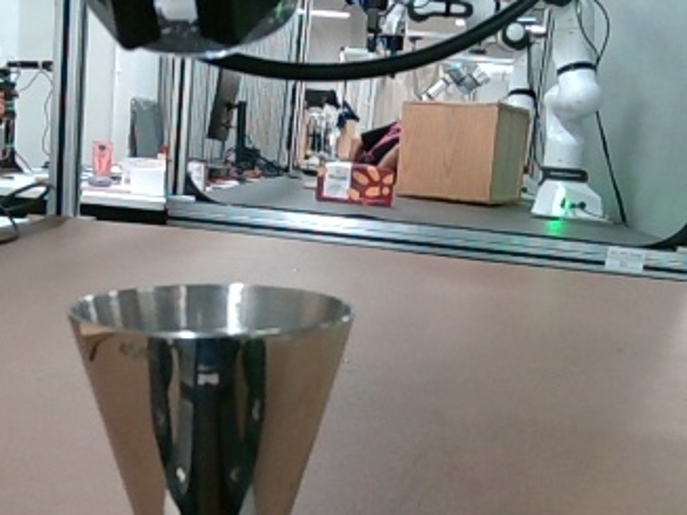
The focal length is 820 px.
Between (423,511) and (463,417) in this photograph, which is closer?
(423,511)

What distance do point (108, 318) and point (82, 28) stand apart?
1226 mm

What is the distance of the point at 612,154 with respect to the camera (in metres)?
2.532

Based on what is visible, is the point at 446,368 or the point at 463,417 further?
the point at 446,368

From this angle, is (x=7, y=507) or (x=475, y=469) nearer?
(x=7, y=507)

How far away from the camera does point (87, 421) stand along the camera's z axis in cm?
39.5

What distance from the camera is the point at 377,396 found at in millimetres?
499

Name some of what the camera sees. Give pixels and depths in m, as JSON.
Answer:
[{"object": "jigger", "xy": [213, 455], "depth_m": 0.106}]

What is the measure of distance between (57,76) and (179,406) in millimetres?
1237

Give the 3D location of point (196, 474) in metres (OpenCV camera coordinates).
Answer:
(-0.020, 0.029, 0.107)

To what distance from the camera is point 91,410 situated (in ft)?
1.358

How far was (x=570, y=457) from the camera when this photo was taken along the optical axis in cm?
42.8

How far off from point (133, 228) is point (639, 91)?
65.84 inches

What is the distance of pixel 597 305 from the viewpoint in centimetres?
95.8

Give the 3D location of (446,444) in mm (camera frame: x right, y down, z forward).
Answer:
(53, 98, 425)

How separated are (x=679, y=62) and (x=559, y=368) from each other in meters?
1.772

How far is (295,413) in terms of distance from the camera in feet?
0.361

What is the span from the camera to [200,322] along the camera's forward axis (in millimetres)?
131
